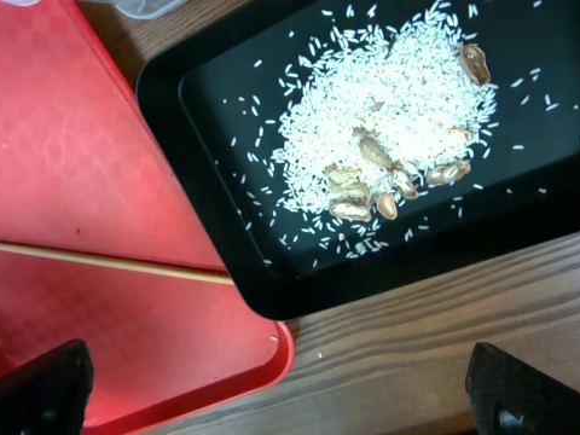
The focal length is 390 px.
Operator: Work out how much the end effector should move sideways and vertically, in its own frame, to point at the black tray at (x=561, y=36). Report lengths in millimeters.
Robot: Right: 158 mm and up: 72 mm.
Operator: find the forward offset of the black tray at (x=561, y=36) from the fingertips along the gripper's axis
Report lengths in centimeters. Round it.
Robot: 17 cm.
